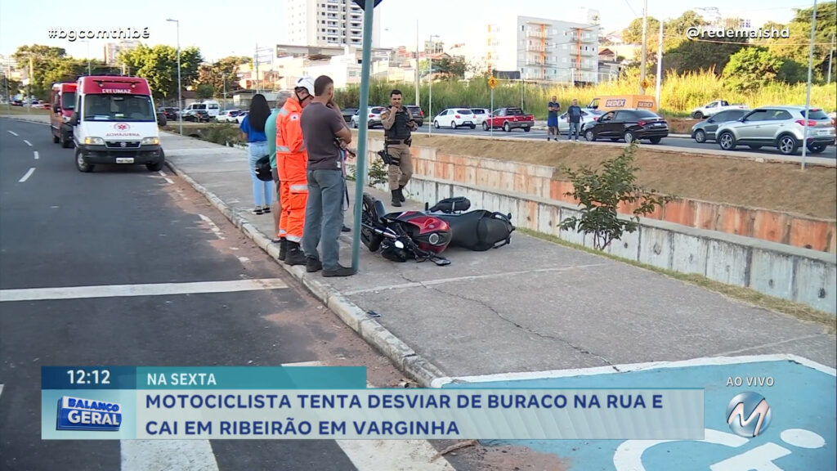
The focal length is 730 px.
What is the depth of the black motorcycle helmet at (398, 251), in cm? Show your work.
Edge pixels: (380, 253), (410, 253)
Actual size ≈ 34.0 cm
Size in pixels = 410 − 380 = 30 px
Distance = focal length × actual size / size in pixels = 730 × 34.0 / 30 = 827.3 cm
